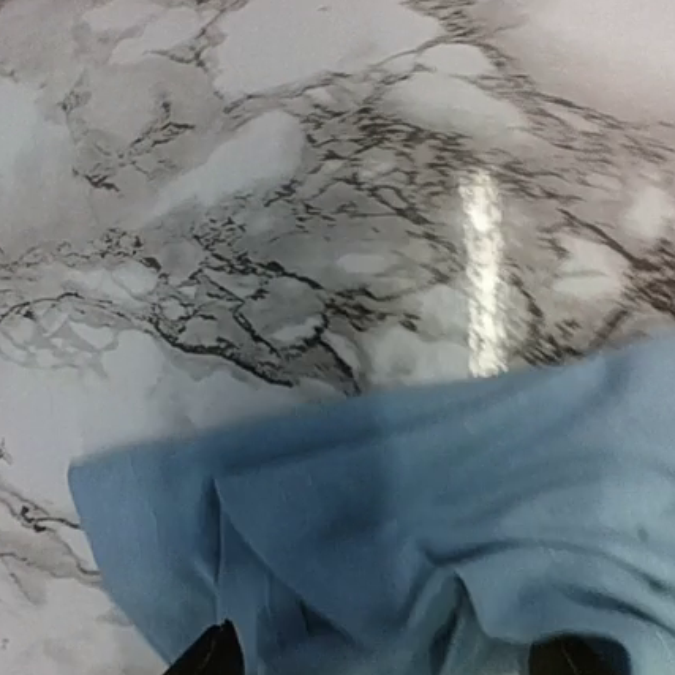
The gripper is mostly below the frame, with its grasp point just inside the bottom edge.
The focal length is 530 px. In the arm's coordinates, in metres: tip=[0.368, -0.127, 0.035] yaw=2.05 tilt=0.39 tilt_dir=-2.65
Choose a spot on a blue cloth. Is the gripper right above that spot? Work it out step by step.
Blue cloth: at (664, 498)
Where the gripper would land: (387, 610)
Error right in the image ~ 0.065 m
Error up in the image ~ 0.023 m
Image right, in the arm's axes = (cos(yaw), sin(yaw)) = (cos(2.05), sin(2.05)) = (-0.461, 0.887)
Image up, in the arm's axes = (-sin(yaw), cos(yaw)) = (-0.887, -0.461)
Move = error right * image right + error up * image up = 0.065 * (-0.461, 0.887) + 0.023 * (-0.887, -0.461) = (-0.050, 0.047) m
Target = tip + move = (0.368, -0.127) + (-0.050, 0.047) = (0.318, -0.080) m
Distance to move = sqrt((-0.050)**2 + 0.047**2) = 0.069 m
Lined up (within 0.02 m)? 0.069 >= 0.02, so no
